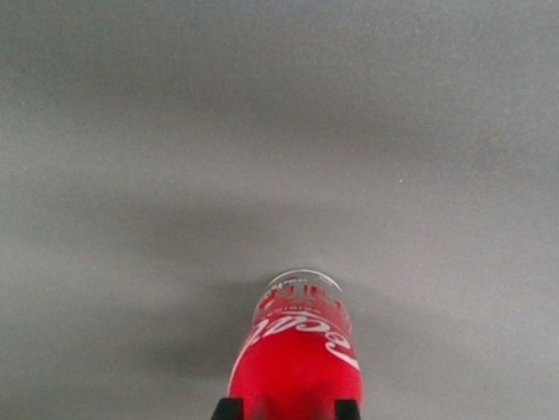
Question: Would you say point (377, 325) or the bottle at (294, 344) is farther from the camera?
Answer: point (377, 325)

Question: How far is point (532, 52) from where the picture was taken? No need to be exact.
Answer: 27 cm

Question: What is the distance between the camera and point (78, 149)? No need to be exact.
Answer: 28 cm

Question: Straight-line distance, point (377, 325) to point (48, 19)? No need to be exact.
Answer: 24 cm

Question: What is the depth value of point (555, 341)? No need to be exact.
Answer: 29 cm

Question: what is distance of point (48, 19) to the camera
No need to be exact.
Answer: 28 cm

Question: What is the true 3D distance from the bottle at (294, 344) to point (555, 341)? No need to be exact.
Answer: 20 cm

